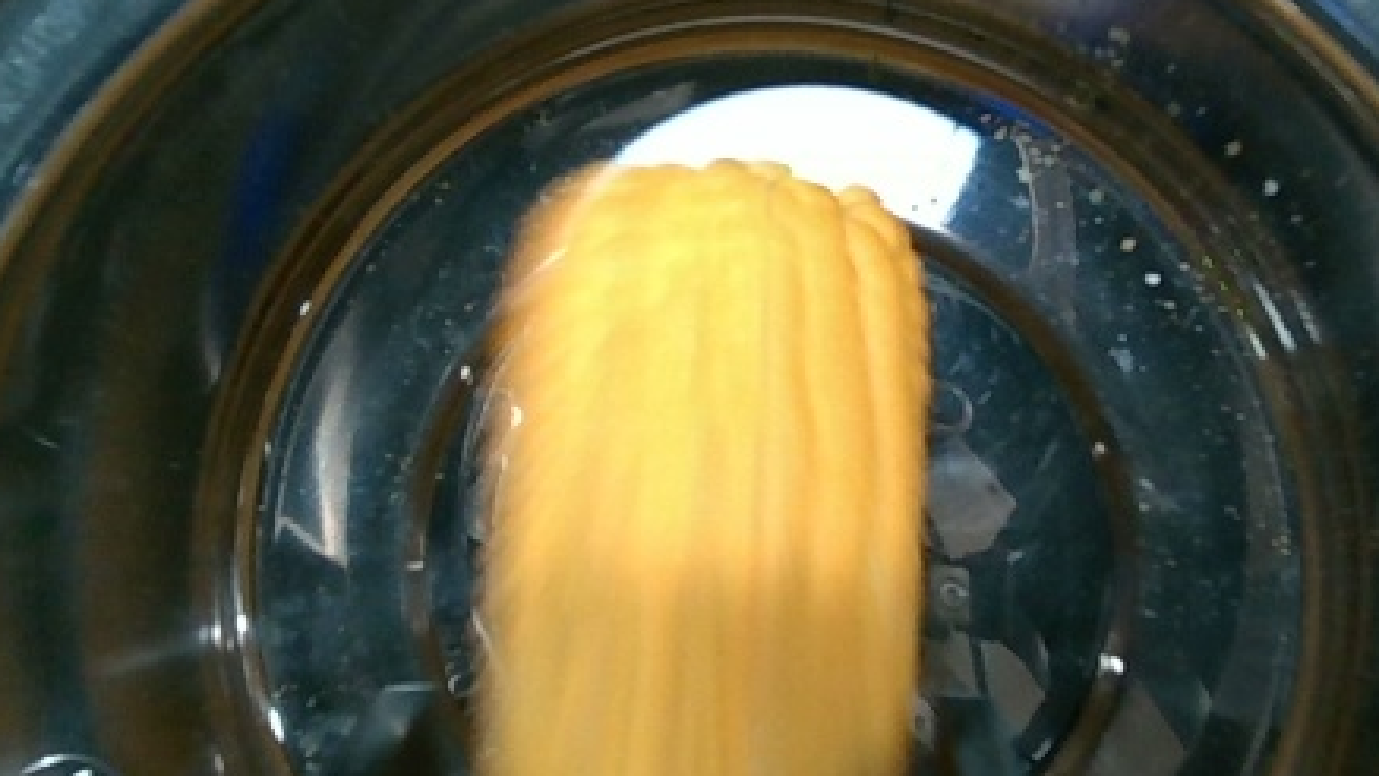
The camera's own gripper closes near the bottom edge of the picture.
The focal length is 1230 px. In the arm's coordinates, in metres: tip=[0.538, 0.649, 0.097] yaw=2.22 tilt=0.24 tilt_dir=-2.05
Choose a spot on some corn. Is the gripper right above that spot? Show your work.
Corn: at (705, 588)
Spot straight below the gripper: (694, 752)
Gap right in the picture ≈ 0.005 m
Gap up in the picture ≈ 0.024 m
Picture right, in the arm's axes = (cos(yaw), sin(yaw)) = (cos(2.22), sin(2.22)) = (-0.605, 0.797)
Picture up, in the arm's axes = (-sin(yaw), cos(yaw)) = (-0.797, -0.605)
Move = gap right · picture right + gap up · picture up = 0.005 · (-0.605, 0.797) + 0.024 · (-0.797, -0.605) = (-0.022, -0.011) m
Goal = tip + move = (0.538, 0.649) + (-0.022, -0.011) = (0.516, 0.638) m
Distance to move = √((-0.022)² + (-0.011)²) = 0.025 m
Lined up (within 0.02 m)? 0.025 ≥ 0.02, so no
